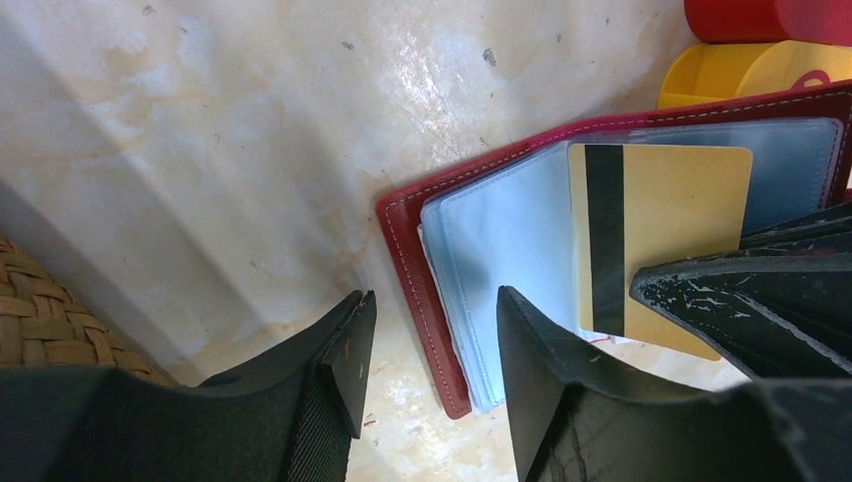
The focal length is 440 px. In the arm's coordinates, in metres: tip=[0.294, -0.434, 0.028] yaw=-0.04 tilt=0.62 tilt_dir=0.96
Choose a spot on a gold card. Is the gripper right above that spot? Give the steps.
Gold card: at (658, 195)
Spot straight below the gripper: (426, 289)
Error right in the image ≈ 0.074 m
Error up in the image ≈ 0.035 m
Image right, in the arm's axes = (cos(yaw), sin(yaw)) = (cos(-0.04), sin(-0.04)) = (0.999, -0.040)
Image up, in the arm's axes = (-sin(yaw), cos(yaw)) = (0.040, 0.999)
Move = error right × image right + error up × image up = 0.074 × (0.999, -0.040) + 0.035 × (0.040, 0.999) = (0.075, 0.032) m
Target = tip + move = (0.294, -0.434) + (0.075, 0.032) = (0.369, -0.402) m
Length of the move = √(0.075² + 0.032²) = 0.082 m
Lined up (within 0.02 m)? 0.082 ≥ 0.02, so no
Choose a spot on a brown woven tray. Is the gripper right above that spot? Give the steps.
Brown woven tray: at (54, 335)
Spot straight below the gripper: (426, 289)
Error right in the image ≈ -0.099 m
Error up in the image ≈ 0.015 m, after correcting for the viewing angle (in raw pixels, the point is below the landing spot)
Image right, in the arm's axes = (cos(yaw), sin(yaw)) = (cos(-0.04), sin(-0.04)) = (0.999, -0.040)
Image up, in the arm's axes = (-sin(yaw), cos(yaw)) = (0.040, 0.999)
Move = error right × image right + error up × image up = -0.099 × (0.999, -0.040) + 0.015 × (0.040, 0.999) = (-0.098, 0.019) m
Target = tip + move = (0.294, -0.434) + (-0.098, 0.019) = (0.196, -0.415) m
Length of the move = √((-0.098)² + 0.019²) = 0.100 m
Lined up (within 0.02 m)? 0.100 ≥ 0.02, so no
